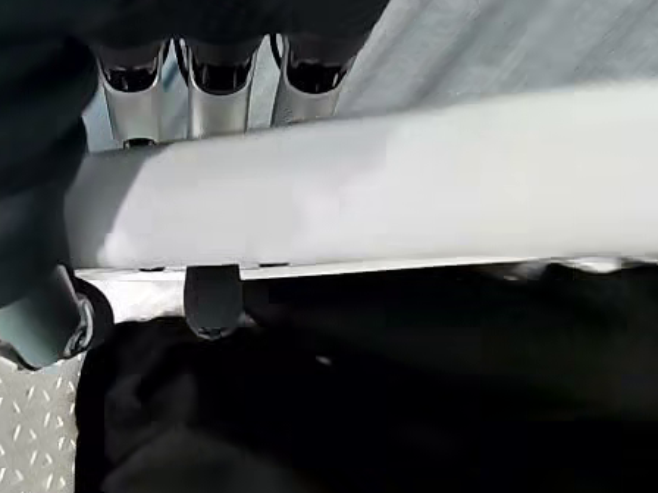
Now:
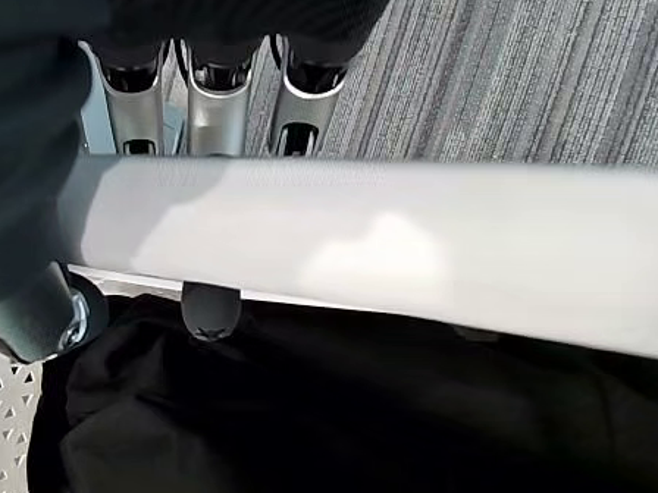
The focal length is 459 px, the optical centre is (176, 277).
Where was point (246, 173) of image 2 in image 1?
moved
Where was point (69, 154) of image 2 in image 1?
on the gripper
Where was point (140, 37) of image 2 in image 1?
on the gripper
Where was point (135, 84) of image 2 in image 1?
on the gripper
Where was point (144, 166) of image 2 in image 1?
moved
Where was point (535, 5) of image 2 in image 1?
out of view
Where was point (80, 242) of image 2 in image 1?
moved
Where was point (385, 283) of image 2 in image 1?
moved
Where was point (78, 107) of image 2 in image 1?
on the gripper
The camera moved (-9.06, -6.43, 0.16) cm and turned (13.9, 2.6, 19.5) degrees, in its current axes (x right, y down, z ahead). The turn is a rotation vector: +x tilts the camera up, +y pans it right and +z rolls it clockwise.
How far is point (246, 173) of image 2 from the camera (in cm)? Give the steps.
In image 1: it moved, so can't triangulate
Depth by eye ≈ 8.2 cm
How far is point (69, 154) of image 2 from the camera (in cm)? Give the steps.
In image 1: it moves with the camera, so can't triangulate
Depth by eye ≈ 6.8 cm
